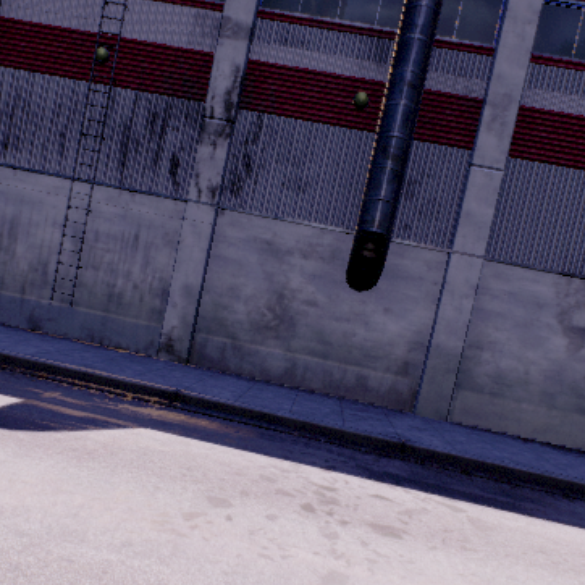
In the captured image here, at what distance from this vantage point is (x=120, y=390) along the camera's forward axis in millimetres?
11055

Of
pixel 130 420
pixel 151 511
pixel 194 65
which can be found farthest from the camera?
pixel 194 65

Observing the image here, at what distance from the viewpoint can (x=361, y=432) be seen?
10850mm

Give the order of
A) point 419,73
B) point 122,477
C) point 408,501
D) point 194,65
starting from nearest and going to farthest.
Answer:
1. point 122,477
2. point 408,501
3. point 419,73
4. point 194,65

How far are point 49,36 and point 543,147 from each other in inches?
602

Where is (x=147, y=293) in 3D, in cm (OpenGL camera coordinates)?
(-452, -9, -1609)

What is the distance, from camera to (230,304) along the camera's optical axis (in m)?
15.9

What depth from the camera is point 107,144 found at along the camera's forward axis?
16.4 metres

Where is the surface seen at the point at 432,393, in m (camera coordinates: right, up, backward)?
(4.12, -3.04, -15.14)

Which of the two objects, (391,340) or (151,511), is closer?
(151,511)

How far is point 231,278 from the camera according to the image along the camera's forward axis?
15.9 meters

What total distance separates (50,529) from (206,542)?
1502 mm

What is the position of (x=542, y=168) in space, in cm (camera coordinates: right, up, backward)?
(718, 347, -1553)

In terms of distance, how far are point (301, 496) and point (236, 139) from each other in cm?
1195

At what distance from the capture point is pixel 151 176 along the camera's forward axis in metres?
16.3

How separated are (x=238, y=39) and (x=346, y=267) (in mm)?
7447

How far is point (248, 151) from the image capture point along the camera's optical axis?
16.1 m

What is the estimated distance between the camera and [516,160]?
1559 cm

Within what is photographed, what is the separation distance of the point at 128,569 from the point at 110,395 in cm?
689

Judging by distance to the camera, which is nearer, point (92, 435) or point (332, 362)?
point (92, 435)

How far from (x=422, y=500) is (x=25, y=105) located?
1634 centimetres

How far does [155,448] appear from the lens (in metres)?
7.77

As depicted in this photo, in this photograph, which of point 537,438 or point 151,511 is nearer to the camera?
point 151,511
